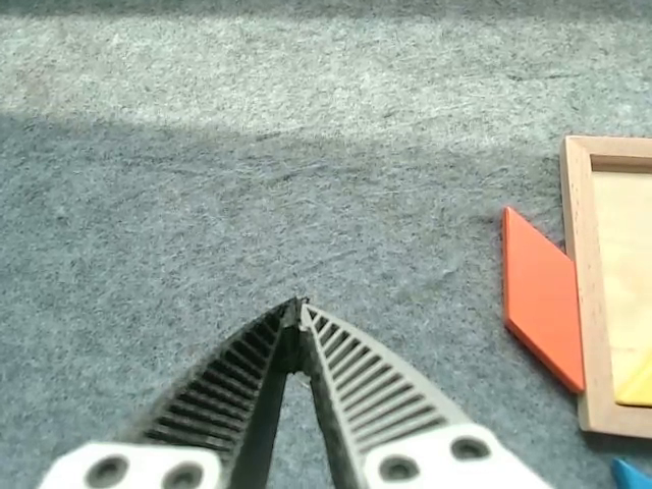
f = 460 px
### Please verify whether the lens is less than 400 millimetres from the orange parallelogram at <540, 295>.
yes

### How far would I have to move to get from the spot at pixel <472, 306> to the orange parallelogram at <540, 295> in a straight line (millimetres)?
25

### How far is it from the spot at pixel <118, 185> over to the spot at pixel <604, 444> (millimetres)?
229

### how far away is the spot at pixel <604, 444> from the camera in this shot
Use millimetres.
160

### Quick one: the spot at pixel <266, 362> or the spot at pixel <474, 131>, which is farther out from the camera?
spot at pixel <474, 131>

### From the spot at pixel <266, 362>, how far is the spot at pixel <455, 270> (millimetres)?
112

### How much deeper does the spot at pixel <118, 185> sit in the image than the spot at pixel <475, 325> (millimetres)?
42

